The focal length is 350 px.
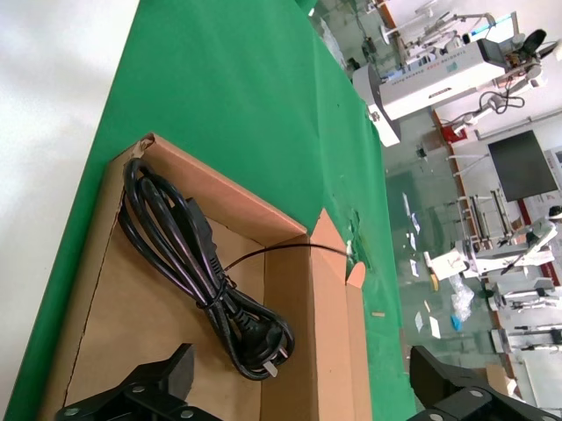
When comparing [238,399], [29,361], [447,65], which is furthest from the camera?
[447,65]

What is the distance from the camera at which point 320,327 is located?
0.319m

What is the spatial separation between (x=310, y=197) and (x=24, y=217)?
332 mm

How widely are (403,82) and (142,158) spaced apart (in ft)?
9.950

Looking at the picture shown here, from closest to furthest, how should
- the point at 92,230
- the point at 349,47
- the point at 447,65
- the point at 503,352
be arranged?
the point at 92,230 < the point at 447,65 < the point at 349,47 < the point at 503,352

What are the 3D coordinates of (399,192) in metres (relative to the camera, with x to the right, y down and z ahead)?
(1.230, -0.216, 3.640)

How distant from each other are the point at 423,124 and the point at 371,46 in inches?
81.91

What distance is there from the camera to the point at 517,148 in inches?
228.83

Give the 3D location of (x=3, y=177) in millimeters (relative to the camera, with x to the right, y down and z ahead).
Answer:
(-145, -18, 176)

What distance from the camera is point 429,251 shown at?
3961 mm

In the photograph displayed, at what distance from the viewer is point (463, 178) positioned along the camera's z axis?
6287 mm

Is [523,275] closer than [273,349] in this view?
No

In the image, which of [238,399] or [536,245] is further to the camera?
[536,245]

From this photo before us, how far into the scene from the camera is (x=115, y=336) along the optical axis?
206 mm

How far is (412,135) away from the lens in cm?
491.9

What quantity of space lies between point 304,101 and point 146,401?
48.7 centimetres

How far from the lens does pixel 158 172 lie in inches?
9.18

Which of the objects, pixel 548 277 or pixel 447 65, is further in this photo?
pixel 548 277

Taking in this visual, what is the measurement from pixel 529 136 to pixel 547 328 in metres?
3.116

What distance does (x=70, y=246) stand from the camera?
19.8 cm

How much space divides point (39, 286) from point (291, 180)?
302mm

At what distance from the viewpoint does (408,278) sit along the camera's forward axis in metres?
3.109

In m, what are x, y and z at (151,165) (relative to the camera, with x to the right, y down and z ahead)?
(-0.086, -0.031, 0.226)
